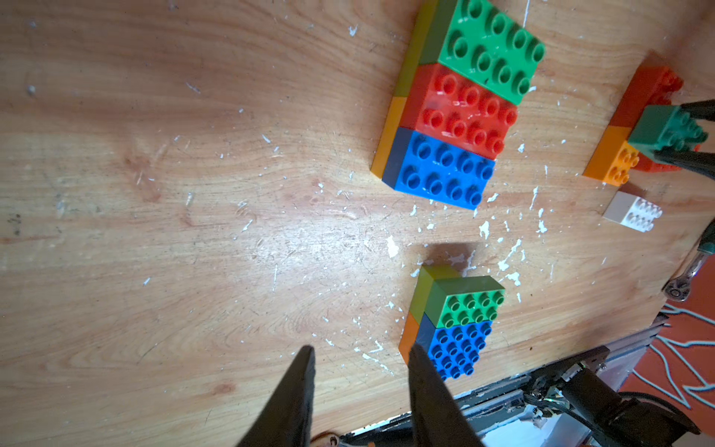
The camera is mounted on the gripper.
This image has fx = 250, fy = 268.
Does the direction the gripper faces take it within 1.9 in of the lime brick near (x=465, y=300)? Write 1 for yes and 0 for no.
0

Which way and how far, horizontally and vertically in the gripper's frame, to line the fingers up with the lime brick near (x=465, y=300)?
Right 8.5 cm and down 6.1 cm.

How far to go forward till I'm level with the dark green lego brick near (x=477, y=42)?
8.9 cm.

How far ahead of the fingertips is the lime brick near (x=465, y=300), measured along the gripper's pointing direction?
9.1 cm.

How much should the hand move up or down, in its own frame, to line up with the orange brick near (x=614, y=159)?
Up 2.7 cm.

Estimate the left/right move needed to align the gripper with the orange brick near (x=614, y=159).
Right 23.9 cm.

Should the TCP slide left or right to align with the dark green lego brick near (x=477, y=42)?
Right.

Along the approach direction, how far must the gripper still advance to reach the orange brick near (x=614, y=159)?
17.1 cm.

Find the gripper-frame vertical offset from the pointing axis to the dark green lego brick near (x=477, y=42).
Up 10.5 cm.

